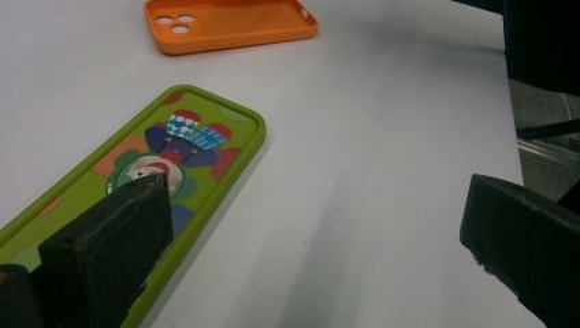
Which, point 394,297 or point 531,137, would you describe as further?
point 531,137

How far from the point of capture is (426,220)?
0.182 meters

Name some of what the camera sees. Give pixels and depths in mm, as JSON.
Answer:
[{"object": "orange case", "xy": [227, 22], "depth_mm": 285}]

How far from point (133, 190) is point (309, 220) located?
11.3cm

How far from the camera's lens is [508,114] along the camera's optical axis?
26.2 cm

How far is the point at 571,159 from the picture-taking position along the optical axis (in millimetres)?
1351

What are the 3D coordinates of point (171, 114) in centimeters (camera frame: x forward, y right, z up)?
(19.1, -7.6, 3.2)

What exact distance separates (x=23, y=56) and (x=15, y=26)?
0.042m

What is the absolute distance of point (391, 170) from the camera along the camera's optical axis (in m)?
0.203

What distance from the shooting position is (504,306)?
15.7 centimetres

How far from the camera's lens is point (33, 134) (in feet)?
0.593

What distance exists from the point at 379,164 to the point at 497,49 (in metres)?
0.251

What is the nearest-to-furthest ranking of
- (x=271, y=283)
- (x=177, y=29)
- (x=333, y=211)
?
(x=271, y=283)
(x=333, y=211)
(x=177, y=29)

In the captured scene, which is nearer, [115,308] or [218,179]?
[115,308]

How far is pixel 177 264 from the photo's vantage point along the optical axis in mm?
142

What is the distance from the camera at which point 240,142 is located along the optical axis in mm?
184

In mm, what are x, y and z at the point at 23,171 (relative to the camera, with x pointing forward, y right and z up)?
(165, -149, -4)

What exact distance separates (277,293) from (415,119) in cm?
17.3
